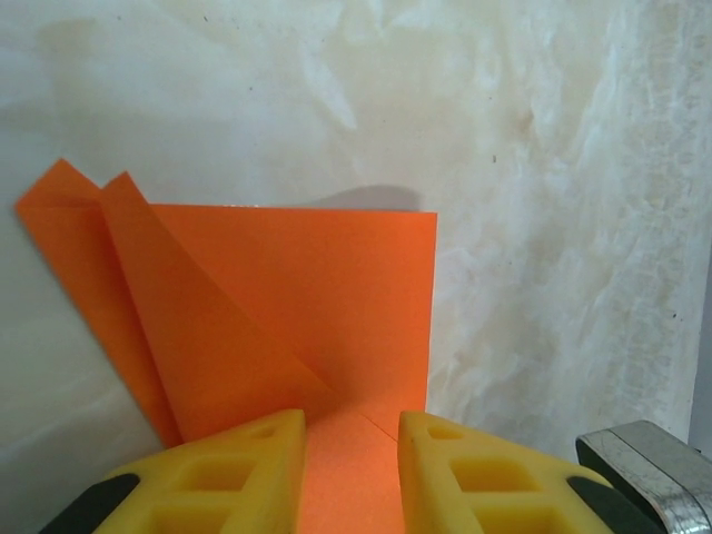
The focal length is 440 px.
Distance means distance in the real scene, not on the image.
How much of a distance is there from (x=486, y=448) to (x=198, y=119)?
7.4 centimetres

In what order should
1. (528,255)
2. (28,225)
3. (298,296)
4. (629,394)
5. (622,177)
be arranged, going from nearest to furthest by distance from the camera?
(28,225) < (298,296) < (528,255) < (622,177) < (629,394)

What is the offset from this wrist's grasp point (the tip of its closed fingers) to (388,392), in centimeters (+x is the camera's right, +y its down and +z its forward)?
(1.0, -0.3, 2.0)

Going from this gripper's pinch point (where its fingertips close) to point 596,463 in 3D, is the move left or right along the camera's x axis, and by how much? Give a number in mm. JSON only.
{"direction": "right", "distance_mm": 65}

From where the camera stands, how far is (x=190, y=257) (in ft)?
0.25

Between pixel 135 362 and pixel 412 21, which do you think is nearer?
pixel 135 362

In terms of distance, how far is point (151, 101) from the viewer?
0.07 meters

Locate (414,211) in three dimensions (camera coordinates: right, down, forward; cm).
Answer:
(1.7, -1.5, 11.5)

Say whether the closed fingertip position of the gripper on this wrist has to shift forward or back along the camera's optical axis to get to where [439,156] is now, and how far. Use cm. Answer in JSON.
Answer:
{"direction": "forward", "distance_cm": 2.6}

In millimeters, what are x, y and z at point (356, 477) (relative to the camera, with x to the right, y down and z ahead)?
(2, 53, 111)

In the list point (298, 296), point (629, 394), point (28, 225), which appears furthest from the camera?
point (629, 394)

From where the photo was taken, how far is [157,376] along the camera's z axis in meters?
0.07

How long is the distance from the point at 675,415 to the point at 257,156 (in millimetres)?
478

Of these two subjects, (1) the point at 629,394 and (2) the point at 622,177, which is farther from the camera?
(1) the point at 629,394

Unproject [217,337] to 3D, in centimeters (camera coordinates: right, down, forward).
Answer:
(-2.4, 1.2, 8.1)

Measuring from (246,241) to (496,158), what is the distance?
93mm

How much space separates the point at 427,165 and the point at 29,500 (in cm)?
10.6

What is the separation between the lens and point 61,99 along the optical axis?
6.1 centimetres

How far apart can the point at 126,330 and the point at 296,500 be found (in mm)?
46

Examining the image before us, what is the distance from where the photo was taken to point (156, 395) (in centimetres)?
7.5

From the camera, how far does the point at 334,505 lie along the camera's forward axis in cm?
10.7

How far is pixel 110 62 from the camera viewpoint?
0.06m

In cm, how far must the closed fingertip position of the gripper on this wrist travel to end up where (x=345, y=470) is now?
2.1

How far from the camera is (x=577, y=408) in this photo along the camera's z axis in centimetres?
21.9

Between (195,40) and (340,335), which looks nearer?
(195,40)

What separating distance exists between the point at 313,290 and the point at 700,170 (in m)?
0.39

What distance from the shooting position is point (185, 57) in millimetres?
71
